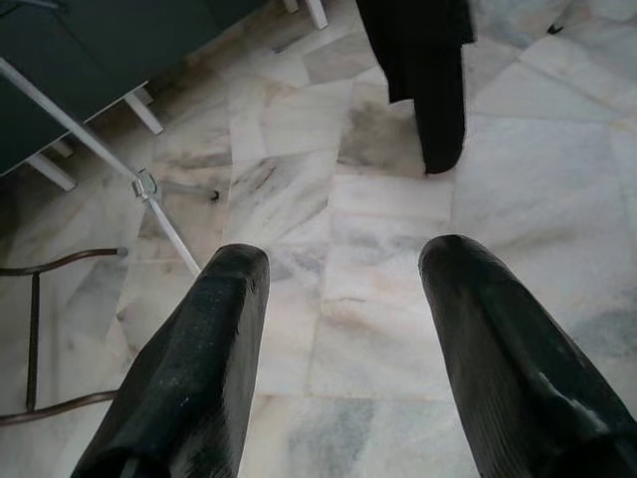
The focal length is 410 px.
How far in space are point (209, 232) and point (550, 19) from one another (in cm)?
108.9

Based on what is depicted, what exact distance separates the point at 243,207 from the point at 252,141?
252 mm

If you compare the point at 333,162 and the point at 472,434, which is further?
the point at 333,162

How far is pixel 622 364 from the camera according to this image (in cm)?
65.5

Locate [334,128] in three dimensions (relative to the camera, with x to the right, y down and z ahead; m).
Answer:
(0.036, -0.303, 1.124)

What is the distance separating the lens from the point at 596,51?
3.181 feet

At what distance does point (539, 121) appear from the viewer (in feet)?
3.019

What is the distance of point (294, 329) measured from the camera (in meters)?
0.860

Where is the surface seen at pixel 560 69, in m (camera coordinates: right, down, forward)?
(0.584, -0.412, 0.977)

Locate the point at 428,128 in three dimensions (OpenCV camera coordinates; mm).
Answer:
(213, -218, 805)

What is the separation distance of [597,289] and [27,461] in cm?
123.7

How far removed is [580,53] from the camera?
3.227 feet

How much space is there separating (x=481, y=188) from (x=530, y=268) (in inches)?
8.11

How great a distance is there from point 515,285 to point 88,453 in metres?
0.072

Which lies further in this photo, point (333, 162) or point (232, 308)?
point (333, 162)

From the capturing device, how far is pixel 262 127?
1241 mm

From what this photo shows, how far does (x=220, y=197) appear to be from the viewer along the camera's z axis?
1135mm

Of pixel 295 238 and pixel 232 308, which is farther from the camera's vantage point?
pixel 295 238

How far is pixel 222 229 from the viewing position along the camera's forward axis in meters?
1.066

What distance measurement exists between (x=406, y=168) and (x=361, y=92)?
34.1 cm

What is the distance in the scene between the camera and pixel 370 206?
3.098 ft
